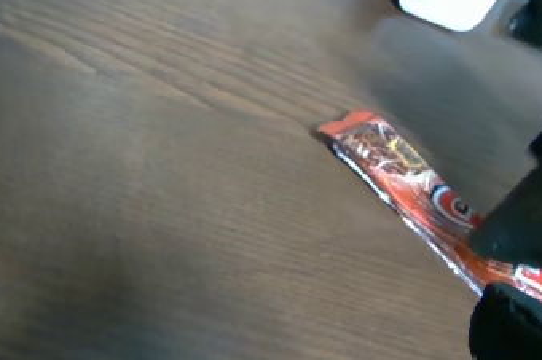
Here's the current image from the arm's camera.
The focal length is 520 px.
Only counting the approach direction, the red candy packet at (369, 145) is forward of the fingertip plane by 9.1 inches.
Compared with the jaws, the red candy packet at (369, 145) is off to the right.
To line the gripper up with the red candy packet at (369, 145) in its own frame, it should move 3.8 inches to the right and 3.5 inches down.
